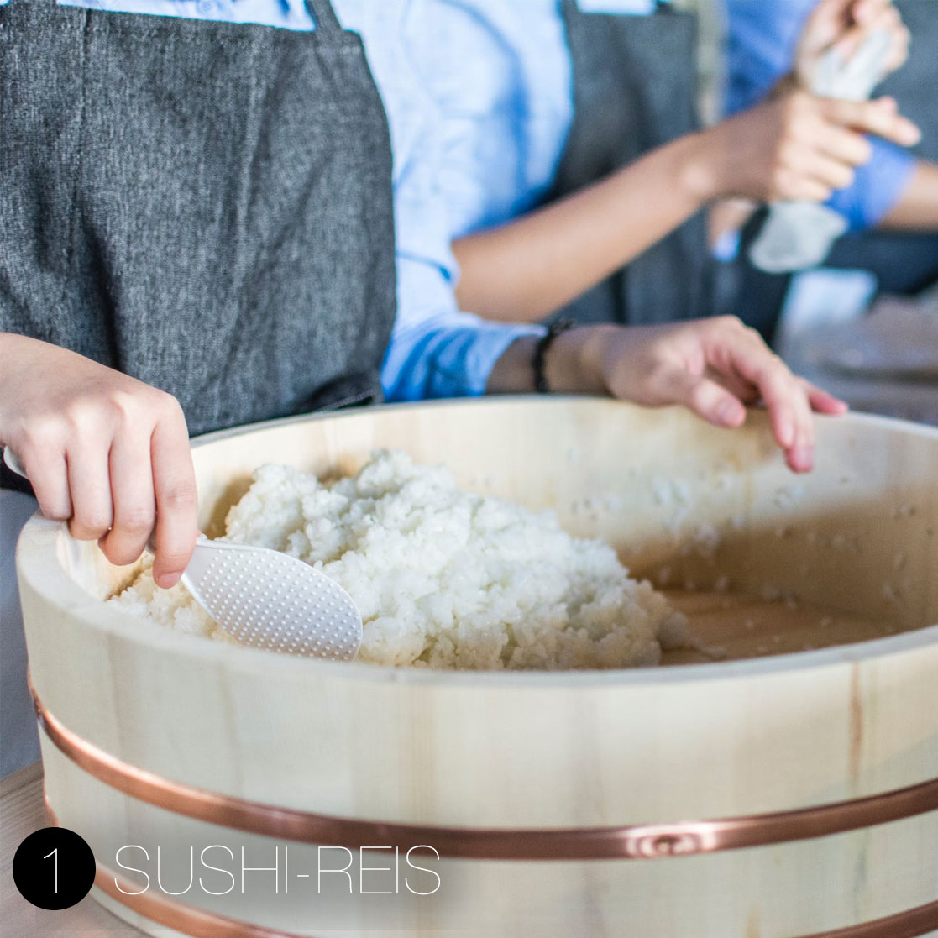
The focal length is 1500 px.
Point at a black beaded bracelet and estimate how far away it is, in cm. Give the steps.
Position in the image: (543, 352)
Endpoints: (534, 388), (559, 319)
Apparent size = sqrt((559 - 534)**2 + (388 - 319)**2) = 73 px
True size ~ 6.0 cm
Distance from the camera = focal length * true size / apparent size = 1500 * 6.0 / 73 = 123.3 cm
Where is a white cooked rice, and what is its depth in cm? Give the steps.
Position in the image: (442, 573)
Endpoints: (147, 563), (682, 620)
Apparent size = sqrt((682 - 147)**2 + (620 - 563)**2) = 538 px
True size ~ 33.2 cm
Distance from the camera = focal length * true size / apparent size = 1500 * 33.2 / 538 = 92.6 cm
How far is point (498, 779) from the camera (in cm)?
72.7
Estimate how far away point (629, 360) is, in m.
1.111
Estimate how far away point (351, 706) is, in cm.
72.4
